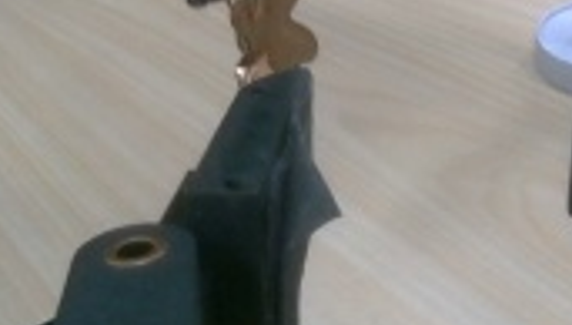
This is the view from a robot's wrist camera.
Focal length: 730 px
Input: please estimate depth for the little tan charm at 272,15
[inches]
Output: 7.6 inches
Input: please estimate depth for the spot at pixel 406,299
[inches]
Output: 9.8 inches
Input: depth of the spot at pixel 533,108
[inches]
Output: 11.9 inches
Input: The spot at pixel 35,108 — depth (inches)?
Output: 14.9 inches
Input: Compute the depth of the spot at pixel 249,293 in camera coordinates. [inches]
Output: 3.0 inches
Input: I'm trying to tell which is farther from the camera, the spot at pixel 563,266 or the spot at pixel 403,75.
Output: the spot at pixel 403,75
